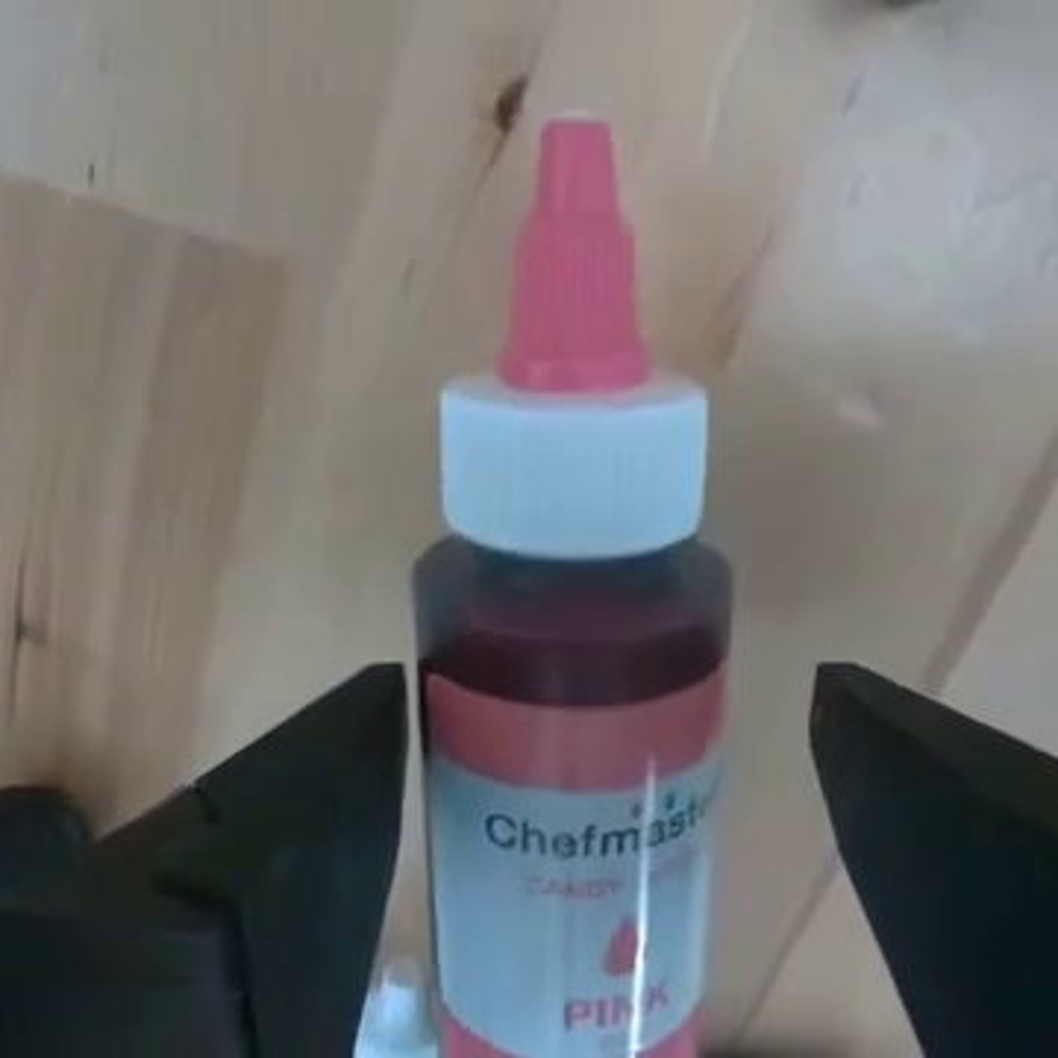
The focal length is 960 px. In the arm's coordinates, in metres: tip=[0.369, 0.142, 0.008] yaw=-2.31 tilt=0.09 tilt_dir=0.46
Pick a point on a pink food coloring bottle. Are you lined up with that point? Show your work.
Pink food coloring bottle: pixel (571, 674)
Where the gripper would land: (612, 696)
Gap right in the picture: about -0.005 m
Gap up in the picture: about 0.012 m
Picture right, in the arm's axes = (cos(yaw), sin(yaw)) = (cos(-2.31), sin(-2.31)) = (-0.674, -0.739)
Picture up, in the arm's axes = (-sin(yaw), cos(yaw)) = (0.739, -0.674)
Move = gap right * picture right + gap up * picture up = -0.005 * (-0.674, -0.739) + 0.012 * (0.739, -0.674) = (0.012, -0.004) m
Target = tip + move = (0.369, 0.142) + (0.012, -0.004) = (0.381, 0.138) m
Length of the move = sqrt(0.012^2 + (-0.004)^2) = 0.013 m
Lined up (within 0.02 m)? 0.013 < 0.02, so yes
